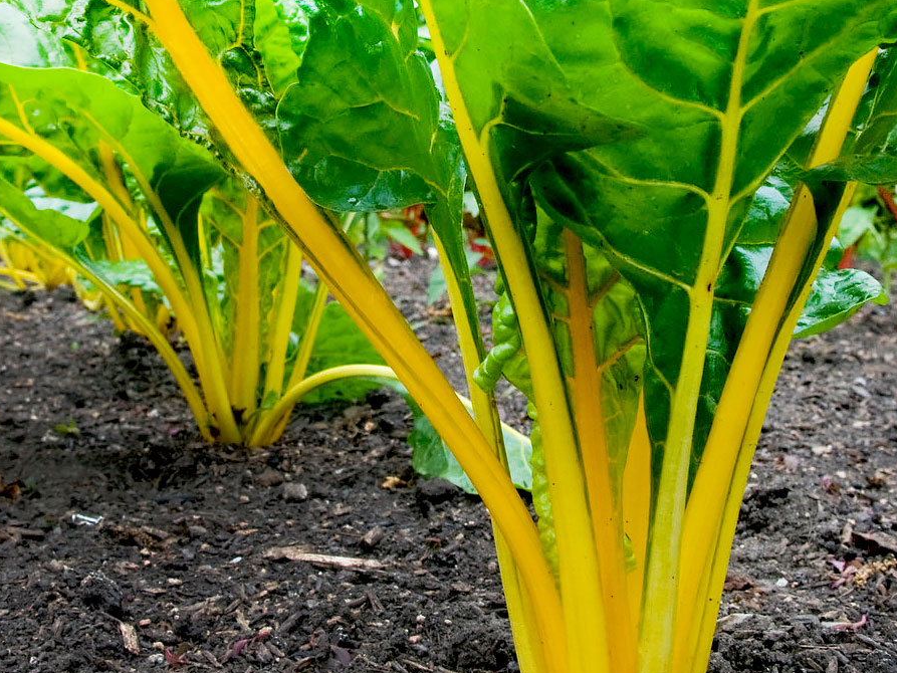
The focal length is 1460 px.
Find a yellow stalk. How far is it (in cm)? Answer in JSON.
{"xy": [744, 427], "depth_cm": 53.2}
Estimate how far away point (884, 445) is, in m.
0.914
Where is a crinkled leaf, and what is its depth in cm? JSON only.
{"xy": [838, 299], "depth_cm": 56.6}
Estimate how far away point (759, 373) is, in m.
0.526
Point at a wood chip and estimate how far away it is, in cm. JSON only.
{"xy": [322, 559], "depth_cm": 73.1}
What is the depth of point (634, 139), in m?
0.490
